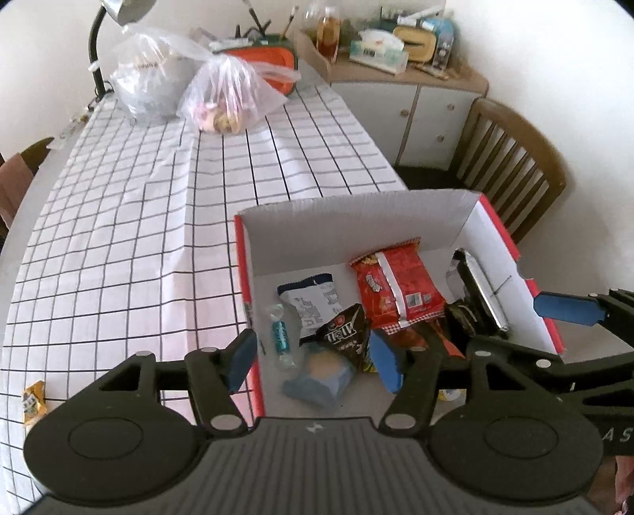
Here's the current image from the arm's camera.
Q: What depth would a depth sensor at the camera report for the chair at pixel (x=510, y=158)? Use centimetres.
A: Maybe 75.6 cm.
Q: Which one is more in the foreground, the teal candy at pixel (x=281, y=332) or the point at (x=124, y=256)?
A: Should be the teal candy at pixel (x=281, y=332).
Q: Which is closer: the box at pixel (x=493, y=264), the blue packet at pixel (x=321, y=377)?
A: The blue packet is in front.
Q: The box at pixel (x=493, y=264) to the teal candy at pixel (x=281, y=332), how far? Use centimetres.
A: About 24.8 cm apart.
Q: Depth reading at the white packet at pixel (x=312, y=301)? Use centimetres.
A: 31.1 cm, roughly.
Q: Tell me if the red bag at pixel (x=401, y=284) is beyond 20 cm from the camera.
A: yes
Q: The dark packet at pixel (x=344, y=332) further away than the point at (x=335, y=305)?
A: no
